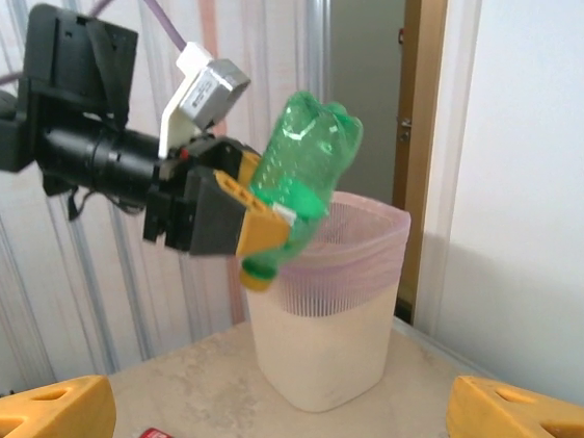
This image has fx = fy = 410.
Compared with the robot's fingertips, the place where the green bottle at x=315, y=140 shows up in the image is higher.
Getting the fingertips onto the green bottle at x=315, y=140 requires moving 2.3 cm to the right, 1.2 cm up and 21.2 cm forward.
